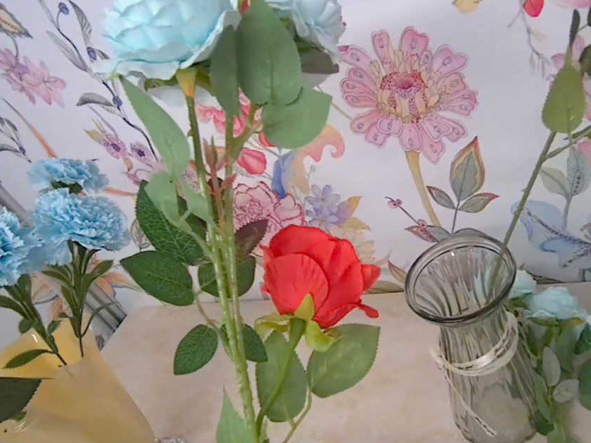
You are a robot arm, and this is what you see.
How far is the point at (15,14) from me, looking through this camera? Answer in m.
0.686 m

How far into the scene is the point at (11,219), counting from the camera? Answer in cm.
43.8 cm

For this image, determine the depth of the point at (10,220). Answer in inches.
17.2 in

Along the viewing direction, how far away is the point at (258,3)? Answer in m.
0.273 m

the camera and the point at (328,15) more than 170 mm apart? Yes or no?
yes

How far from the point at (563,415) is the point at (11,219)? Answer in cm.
53.5 cm

